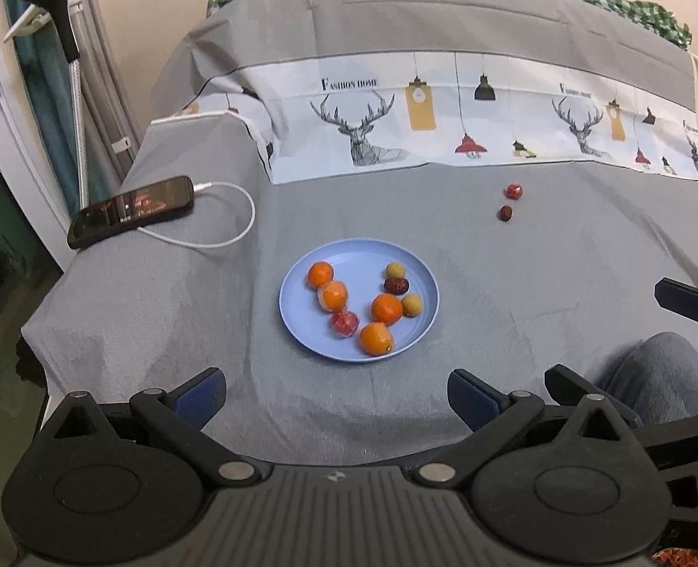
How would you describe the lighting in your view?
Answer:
Fairly bright and even
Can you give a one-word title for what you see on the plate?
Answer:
Fruit
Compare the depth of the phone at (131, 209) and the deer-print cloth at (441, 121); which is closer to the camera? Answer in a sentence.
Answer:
The phone is the nearer one.
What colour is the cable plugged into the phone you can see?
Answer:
The cable is white.
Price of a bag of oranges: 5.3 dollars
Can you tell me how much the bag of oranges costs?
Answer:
The bag of oranges costs 5.3 dollars.
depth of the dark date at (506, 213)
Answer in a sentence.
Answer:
I'd estimate 533 mm.
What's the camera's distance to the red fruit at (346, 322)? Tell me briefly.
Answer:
392 mm.
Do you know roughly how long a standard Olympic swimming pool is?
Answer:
An Olympic swimming pool is 50 metres long.
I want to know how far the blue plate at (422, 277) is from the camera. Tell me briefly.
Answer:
442 mm, roughly.
